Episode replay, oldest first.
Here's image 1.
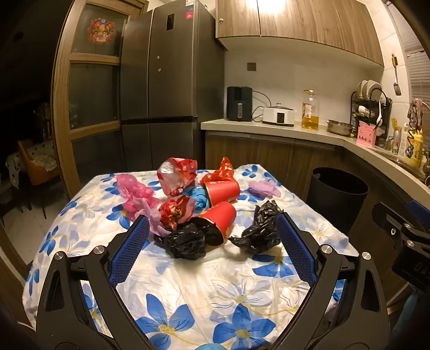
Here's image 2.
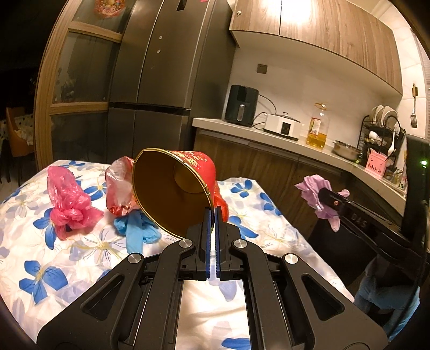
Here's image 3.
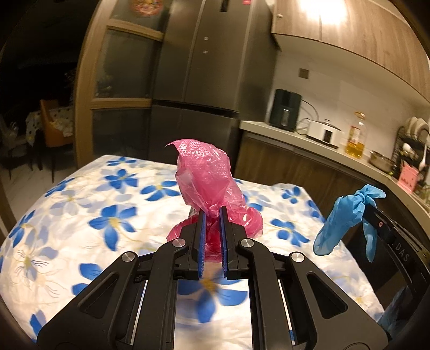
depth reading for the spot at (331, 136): 0.87 m
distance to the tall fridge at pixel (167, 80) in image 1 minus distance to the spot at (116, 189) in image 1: 0.46 m
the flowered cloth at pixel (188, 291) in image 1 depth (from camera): 0.20 m
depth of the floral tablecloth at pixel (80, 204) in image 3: 0.25 m
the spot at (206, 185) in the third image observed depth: 0.12 m
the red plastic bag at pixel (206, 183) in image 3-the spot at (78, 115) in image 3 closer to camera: the red plastic bag at pixel (206, 183) in image 3
